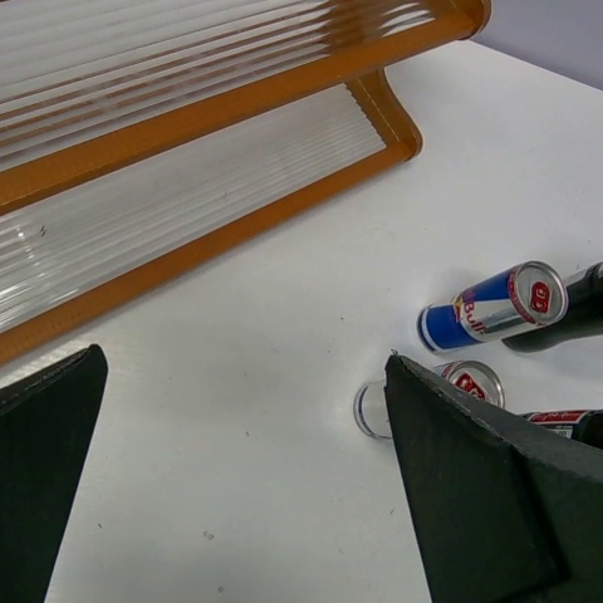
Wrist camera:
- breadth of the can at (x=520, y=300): 4.9 centimeters.
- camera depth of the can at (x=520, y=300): 37.5 centimeters.
